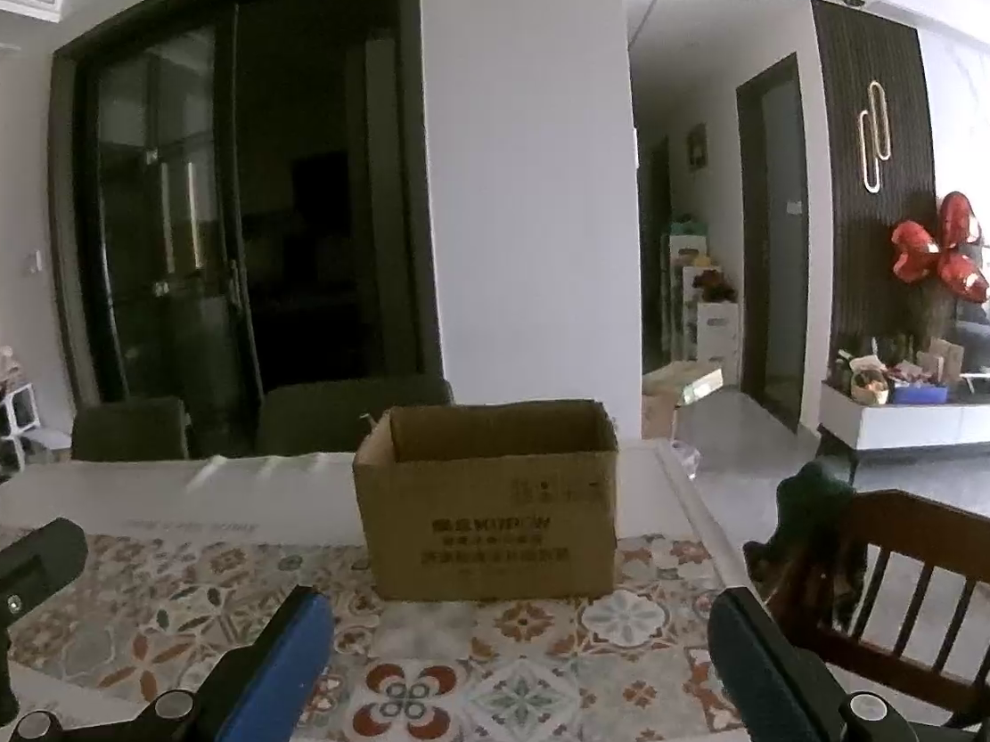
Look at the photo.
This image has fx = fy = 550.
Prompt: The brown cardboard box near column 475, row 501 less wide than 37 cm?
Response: Yep.

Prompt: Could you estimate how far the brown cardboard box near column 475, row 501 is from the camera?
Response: Approximately 47.1 cm.

